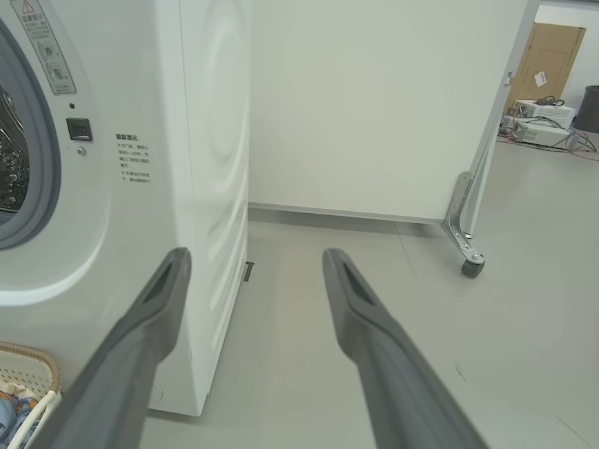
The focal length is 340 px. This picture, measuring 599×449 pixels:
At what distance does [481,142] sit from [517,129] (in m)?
2.254

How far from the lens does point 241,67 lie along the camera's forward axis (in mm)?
530

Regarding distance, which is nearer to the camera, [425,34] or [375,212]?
[425,34]

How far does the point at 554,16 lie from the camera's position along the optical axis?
331.8cm

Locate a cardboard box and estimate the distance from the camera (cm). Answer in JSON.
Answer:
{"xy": [544, 63], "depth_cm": 345.3}

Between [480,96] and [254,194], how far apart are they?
24.31 inches

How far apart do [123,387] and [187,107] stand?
0.298m

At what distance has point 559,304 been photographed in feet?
2.882

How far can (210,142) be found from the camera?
401 mm

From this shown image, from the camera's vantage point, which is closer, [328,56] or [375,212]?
[328,56]

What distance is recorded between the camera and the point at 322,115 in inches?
36.51

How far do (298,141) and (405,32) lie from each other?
339 millimetres

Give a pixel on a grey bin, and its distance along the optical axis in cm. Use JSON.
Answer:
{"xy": [598, 107], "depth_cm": 323.4}

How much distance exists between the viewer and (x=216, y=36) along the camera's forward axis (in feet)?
1.241

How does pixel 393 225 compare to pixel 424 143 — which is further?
pixel 393 225

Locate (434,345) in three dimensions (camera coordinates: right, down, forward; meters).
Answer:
(0.266, 0.244, 0.710)

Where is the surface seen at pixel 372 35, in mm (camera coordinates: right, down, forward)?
(160, -433, 845)

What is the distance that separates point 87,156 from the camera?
295mm

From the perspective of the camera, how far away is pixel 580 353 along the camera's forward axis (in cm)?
73.3
